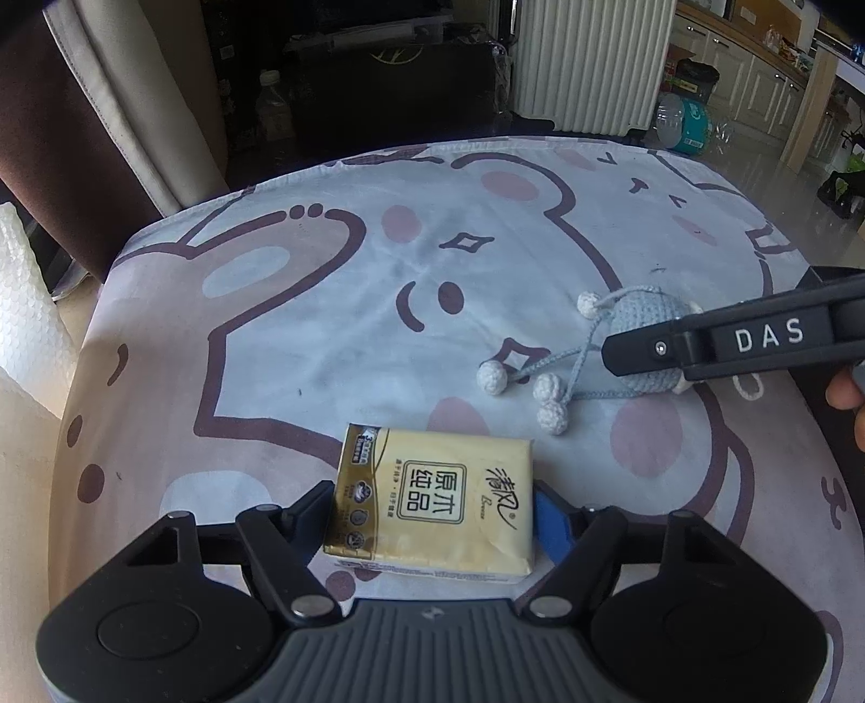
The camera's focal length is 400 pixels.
**How wide is the yellow tissue pack seen at (431, 504) from the gripper's point of view? Answer in m. Leave out the unit.**
0.07

**What is the true 3D distance from the yellow tissue pack seen at (431, 504) to the bear-print cloth seen at (277, 313)? Answer in m. Leave out the unit.**
0.16

**Which is nearer to us in this shot, the yellow tissue pack seen at (431, 504) or the bear-print cloth seen at (277, 313)?**
yellow tissue pack

